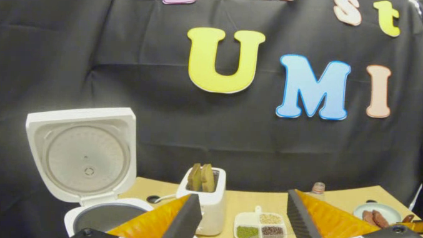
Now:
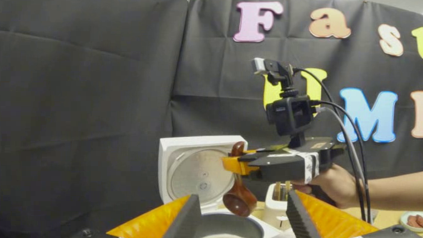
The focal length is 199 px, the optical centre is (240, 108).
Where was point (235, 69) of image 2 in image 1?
[160, 32]
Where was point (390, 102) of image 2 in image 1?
[342, 73]
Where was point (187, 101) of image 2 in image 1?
[111, 71]
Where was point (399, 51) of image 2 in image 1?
[356, 20]
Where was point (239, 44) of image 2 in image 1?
[168, 6]
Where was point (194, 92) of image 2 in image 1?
[114, 60]
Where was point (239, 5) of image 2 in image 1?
out of view
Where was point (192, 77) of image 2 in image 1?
[114, 44]
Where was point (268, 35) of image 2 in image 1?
out of view
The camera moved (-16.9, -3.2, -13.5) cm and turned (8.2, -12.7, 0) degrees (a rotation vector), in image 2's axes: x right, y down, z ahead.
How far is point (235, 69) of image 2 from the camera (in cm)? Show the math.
Same point in image 1: (160, 32)
Lens distortion: too large to triangulate
Depth ~ 114.2 cm
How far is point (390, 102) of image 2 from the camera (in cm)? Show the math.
Same point in image 1: (342, 73)
Lens distortion: too large to triangulate
Depth ~ 92.7 cm
